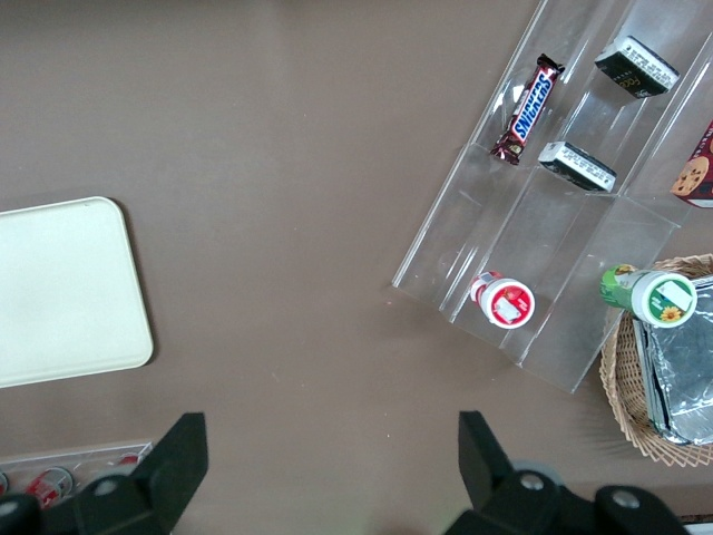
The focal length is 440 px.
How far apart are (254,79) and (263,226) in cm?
19.5

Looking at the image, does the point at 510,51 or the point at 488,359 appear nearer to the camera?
the point at 510,51

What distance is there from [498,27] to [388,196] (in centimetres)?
26.0

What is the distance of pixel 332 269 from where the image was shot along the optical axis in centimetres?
62.6

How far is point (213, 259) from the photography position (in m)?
0.62

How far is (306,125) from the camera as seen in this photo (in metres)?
0.60

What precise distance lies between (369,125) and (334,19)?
0.460 ft

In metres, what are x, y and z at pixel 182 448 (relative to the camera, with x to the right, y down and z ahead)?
(-0.050, 0.051, 0.123)

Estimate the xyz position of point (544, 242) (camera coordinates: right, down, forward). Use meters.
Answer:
(0.248, -0.030, 0.608)

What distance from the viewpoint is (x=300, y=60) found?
0.59m

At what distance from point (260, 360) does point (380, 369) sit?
0.579ft

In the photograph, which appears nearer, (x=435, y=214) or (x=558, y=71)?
(x=558, y=71)

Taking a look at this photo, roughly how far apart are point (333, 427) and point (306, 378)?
0.280 ft

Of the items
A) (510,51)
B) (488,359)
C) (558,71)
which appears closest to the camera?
(558,71)

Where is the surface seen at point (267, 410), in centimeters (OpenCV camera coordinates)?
(-14.1, 21.7, 65.6)

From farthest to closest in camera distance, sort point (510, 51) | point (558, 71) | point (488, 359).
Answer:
1. point (488, 359)
2. point (510, 51)
3. point (558, 71)

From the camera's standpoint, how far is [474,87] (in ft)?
1.93

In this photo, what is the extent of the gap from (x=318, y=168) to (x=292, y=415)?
0.36m

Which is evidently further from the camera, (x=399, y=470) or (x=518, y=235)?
(x=399, y=470)

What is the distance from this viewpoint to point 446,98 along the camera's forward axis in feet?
1.94

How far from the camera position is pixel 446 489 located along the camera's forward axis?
2.212 feet

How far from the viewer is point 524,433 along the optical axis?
0.66 m

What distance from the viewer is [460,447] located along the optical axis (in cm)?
13.7
